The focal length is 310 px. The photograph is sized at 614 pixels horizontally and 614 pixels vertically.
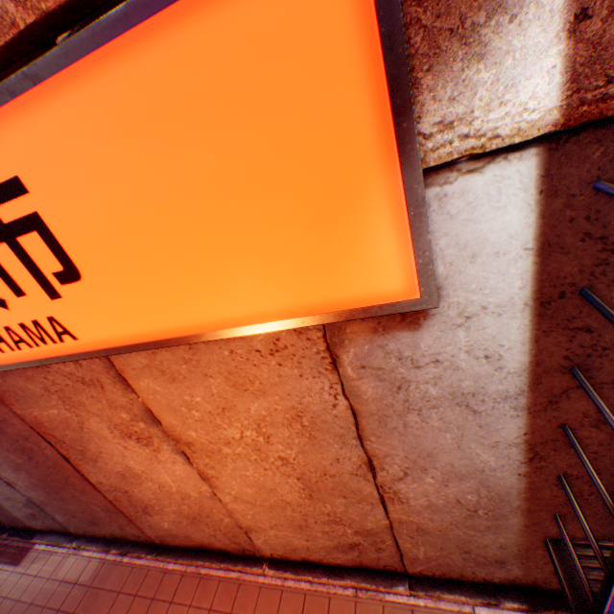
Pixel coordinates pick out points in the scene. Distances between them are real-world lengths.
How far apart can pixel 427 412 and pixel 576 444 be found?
3.00ft

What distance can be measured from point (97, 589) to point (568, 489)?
270 inches

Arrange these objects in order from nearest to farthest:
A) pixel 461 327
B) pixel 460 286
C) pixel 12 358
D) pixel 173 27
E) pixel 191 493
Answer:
pixel 173 27 → pixel 460 286 → pixel 461 327 → pixel 12 358 → pixel 191 493

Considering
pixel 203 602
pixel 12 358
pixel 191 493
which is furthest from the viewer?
pixel 203 602

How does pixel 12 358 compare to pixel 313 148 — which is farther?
pixel 12 358

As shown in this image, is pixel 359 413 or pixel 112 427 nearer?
pixel 359 413

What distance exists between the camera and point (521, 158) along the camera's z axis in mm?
1373

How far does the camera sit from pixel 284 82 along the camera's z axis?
4.18 feet

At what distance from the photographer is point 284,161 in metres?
1.44

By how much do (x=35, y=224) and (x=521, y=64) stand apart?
2672 mm

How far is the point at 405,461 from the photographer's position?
2.66m

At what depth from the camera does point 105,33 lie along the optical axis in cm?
131

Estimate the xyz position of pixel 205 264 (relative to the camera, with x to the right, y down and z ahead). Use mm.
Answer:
(-602, -254, 1826)

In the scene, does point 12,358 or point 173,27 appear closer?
point 173,27

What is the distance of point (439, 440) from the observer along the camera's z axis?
2439mm

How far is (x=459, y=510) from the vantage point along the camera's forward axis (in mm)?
2885

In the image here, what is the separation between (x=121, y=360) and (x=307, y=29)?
2717 mm

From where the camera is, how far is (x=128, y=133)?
1.51 m

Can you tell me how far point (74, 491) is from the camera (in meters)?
4.62

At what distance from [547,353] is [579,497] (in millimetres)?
1574

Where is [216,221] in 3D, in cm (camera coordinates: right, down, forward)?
(-49, -47, 167)

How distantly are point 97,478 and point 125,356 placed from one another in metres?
2.78

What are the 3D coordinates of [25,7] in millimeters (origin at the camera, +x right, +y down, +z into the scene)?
(-1163, -1238, 1268)
